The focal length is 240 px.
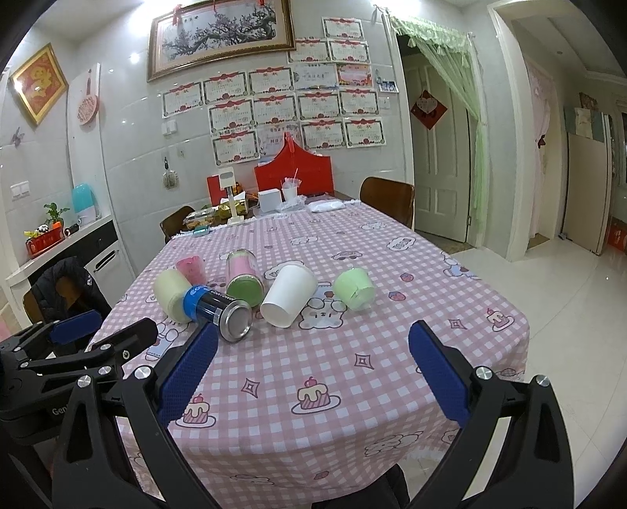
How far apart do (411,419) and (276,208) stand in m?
0.976

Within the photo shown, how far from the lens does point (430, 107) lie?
188.2 cm

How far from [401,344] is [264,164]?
1.159 metres

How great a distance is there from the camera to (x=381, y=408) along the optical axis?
0.703ft

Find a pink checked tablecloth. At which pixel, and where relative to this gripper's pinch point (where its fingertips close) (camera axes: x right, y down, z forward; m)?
(353, 392), offset (0.045, 0.120, 0.112)

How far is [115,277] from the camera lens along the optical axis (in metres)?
1.190

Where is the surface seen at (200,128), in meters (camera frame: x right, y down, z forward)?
(-0.687, -0.768, 1.214)

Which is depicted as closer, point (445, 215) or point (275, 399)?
point (275, 399)

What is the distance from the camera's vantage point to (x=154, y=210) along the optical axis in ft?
4.363

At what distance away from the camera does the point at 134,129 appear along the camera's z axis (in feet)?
3.586

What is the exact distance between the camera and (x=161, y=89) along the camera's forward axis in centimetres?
103.7

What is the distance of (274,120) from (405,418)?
4.968 ft

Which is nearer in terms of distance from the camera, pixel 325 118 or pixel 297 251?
pixel 297 251

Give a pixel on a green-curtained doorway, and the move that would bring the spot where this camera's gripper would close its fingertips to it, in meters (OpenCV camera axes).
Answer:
[443,129], offset (1.280, -1.263, 1.764)

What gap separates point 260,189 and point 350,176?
23.80 inches

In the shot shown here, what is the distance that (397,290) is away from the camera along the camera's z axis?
1.357ft

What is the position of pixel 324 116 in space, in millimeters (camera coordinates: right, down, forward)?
(74, -865, 1343)

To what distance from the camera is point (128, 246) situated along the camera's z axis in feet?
4.481

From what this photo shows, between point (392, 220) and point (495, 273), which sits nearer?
point (392, 220)
